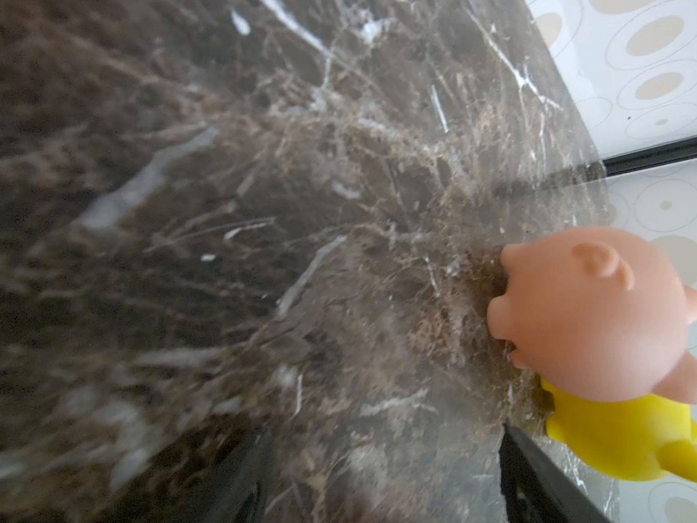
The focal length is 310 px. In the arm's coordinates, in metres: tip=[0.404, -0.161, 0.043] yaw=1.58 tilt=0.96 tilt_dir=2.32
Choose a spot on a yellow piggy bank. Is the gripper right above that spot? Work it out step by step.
Yellow piggy bank: at (623, 437)
Where the gripper would land: (325, 419)
Gap right in the picture ≈ 0.244 m
Gap up in the picture ≈ -0.057 m
Picture right, in the arm's axes = (cos(yaw), sin(yaw)) = (cos(1.58), sin(1.58)) = (-0.009, 1.000)
Picture up, in the arm's axes = (-sin(yaw), cos(yaw)) = (-1.000, -0.009)
Move = gap right × picture right + gap up × picture up = 0.244 × (-0.009, 1.000) + (-0.057) × (-1.000, -0.009) = (0.055, 0.245) m
Goal = tip + move = (0.404, -0.161) + (0.055, 0.245) = (0.459, 0.084) m
Distance to move = √(0.055² + 0.245²) = 0.251 m
Lined up (within 0.02 m)? 0.251 ≥ 0.02, so no
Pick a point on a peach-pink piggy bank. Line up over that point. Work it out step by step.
Peach-pink piggy bank: at (586, 318)
Where the gripper would land: (325, 419)
Gap right in the picture ≈ 0.132 m
Gap up in the picture ≈ 0.033 m
Picture right, in the arm's axes = (cos(yaw), sin(yaw)) = (cos(1.58), sin(1.58)) = (-0.009, 1.000)
Picture up, in the arm's axes = (-sin(yaw), cos(yaw)) = (-1.000, -0.009)
Move = gap right × picture right + gap up × picture up = 0.132 × (-0.009, 1.000) + 0.033 × (-1.000, -0.009) = (-0.034, 0.132) m
Goal = tip + move = (0.404, -0.161) + (-0.034, 0.132) = (0.370, -0.029) m
Distance to move = √((-0.034)² + 0.132²) = 0.136 m
Already lined up (within 0.02 m)? 0.136 ≥ 0.02, so no
